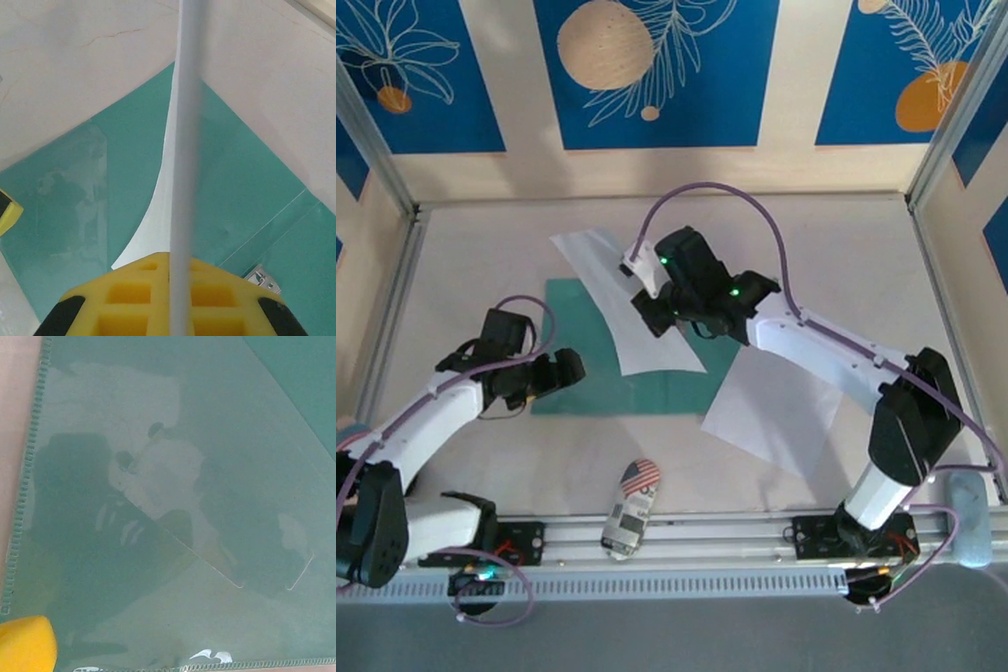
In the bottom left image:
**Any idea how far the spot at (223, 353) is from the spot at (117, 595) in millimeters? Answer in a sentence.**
The estimated distance from the spot at (117, 595) to the spot at (223, 353) is 105 millimetres.

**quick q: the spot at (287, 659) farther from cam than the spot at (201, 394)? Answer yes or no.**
Yes.

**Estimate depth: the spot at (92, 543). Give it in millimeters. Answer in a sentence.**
The camera is separated from the spot at (92, 543) by 138 millimetres.

